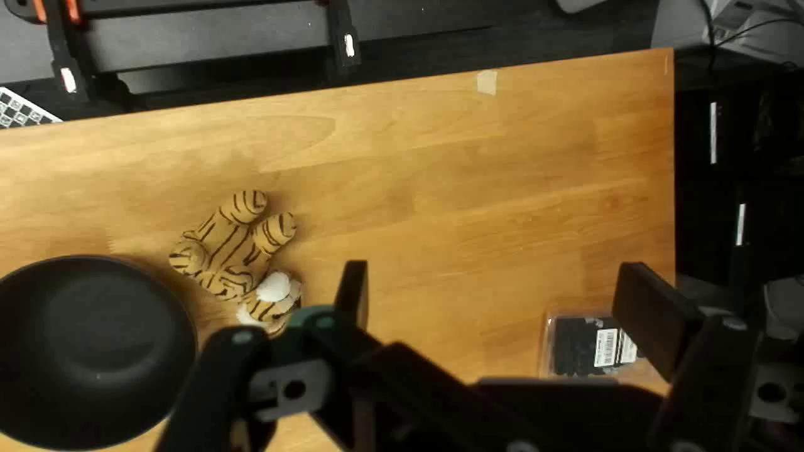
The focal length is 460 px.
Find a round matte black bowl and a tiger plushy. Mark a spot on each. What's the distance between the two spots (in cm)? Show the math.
Round matte black bowl: at (98, 331), depth ≈ 43.4 cm
Tiger plushy: at (222, 255), depth ≈ 39.0 cm
Difference in the image plane ≈ 15.2 cm
Depth difference = 43.4 − 39.0 = 4.4 cm
Distance = √(difference in the image plane² + depth difference²) = √(15.2² + 4.4²) = 15.8 cm
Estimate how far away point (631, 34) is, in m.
1.458
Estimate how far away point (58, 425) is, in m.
0.400
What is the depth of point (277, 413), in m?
0.114
